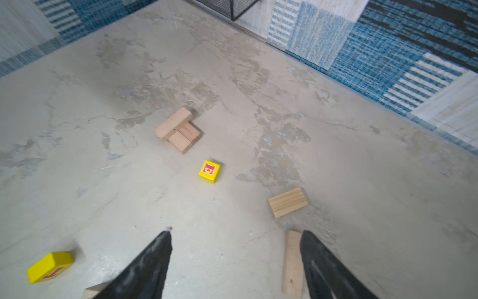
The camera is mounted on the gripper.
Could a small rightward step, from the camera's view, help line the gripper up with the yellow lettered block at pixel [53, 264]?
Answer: No
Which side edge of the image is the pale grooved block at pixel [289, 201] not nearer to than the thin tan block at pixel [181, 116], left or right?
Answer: Left
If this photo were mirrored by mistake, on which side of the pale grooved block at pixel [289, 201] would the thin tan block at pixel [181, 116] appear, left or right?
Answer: Right
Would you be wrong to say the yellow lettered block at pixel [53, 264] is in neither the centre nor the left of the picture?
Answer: Yes
